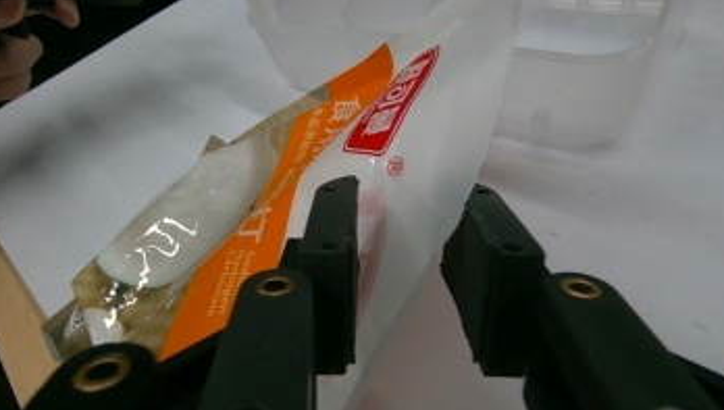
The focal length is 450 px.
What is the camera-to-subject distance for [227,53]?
37.4 centimetres

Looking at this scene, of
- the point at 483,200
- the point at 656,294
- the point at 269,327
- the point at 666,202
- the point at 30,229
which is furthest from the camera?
the point at 30,229

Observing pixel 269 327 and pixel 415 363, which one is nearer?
pixel 269 327

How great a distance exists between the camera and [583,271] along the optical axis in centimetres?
16.4

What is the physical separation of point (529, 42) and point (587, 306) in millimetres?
239

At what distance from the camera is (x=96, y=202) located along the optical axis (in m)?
0.278

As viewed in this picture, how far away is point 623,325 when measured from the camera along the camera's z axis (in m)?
0.061

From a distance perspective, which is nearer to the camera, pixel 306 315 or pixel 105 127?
pixel 306 315

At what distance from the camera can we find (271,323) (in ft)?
0.209

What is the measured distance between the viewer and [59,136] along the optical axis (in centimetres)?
35.5

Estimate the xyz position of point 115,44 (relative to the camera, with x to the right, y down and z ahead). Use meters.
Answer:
(-0.254, -0.165, 0.461)

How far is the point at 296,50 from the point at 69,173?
7.23 inches

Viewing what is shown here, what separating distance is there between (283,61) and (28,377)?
21.8 cm

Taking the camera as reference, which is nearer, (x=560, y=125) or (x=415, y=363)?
(x=415, y=363)

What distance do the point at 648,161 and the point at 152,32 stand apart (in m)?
0.457

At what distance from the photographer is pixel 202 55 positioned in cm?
38.5

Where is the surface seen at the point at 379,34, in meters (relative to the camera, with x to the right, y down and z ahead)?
(0.008, -0.080, 0.210)

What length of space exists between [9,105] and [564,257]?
50.2cm

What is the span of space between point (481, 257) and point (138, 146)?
0.293 metres

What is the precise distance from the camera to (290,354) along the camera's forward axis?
0.058m

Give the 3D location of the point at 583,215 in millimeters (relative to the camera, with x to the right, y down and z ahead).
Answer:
(88, 4, 179)

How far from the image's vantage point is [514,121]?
0.204 m

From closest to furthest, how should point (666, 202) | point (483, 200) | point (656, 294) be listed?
1. point (483, 200)
2. point (656, 294)
3. point (666, 202)
